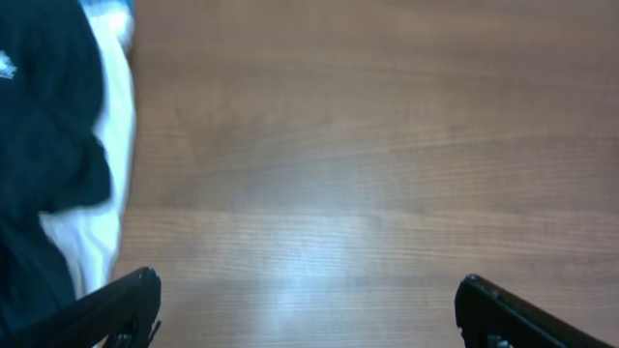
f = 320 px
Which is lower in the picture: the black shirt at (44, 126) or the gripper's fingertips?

the gripper's fingertips

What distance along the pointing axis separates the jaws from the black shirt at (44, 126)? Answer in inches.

about 8.4 in

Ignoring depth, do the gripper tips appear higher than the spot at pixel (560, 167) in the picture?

no

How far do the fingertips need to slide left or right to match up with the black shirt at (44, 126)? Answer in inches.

9.9 in to the left

